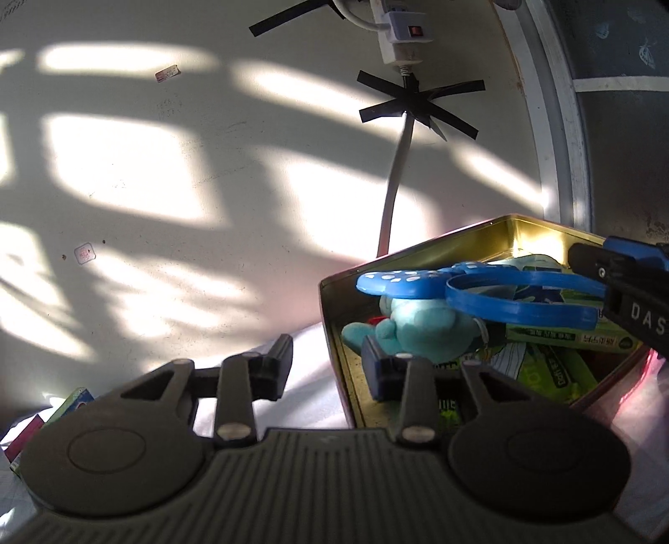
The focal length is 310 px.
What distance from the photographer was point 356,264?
42.0 centimetres

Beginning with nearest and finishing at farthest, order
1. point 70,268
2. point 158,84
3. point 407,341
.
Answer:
1. point 407,341
2. point 158,84
3. point 70,268

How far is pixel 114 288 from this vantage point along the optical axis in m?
0.349

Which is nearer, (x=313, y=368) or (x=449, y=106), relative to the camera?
(x=313, y=368)

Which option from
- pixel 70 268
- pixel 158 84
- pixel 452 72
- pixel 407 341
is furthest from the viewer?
pixel 452 72

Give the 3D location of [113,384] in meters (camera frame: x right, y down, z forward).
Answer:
(-0.333, 0.181, 0.382)

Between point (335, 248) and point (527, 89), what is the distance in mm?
443

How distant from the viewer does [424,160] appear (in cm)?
40.0

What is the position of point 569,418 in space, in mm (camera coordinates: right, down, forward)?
(57, 35, 50)

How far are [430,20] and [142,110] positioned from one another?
1.383ft

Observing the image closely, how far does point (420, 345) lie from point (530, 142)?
46.3 centimetres

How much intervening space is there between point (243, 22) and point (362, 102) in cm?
19.0

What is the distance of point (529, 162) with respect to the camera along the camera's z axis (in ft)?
1.461

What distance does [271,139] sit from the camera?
0.348 metres

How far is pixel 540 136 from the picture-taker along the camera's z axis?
420mm

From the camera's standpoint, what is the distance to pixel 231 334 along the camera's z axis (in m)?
0.407

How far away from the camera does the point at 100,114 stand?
0.280m

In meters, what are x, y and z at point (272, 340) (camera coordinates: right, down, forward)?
(-0.073, 0.099, 0.420)

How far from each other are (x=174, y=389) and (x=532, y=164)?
60.0 cm

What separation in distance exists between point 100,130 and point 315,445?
0.419 m

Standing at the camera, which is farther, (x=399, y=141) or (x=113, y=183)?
(x=399, y=141)

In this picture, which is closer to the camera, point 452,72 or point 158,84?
point 158,84

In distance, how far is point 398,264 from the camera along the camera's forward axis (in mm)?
390
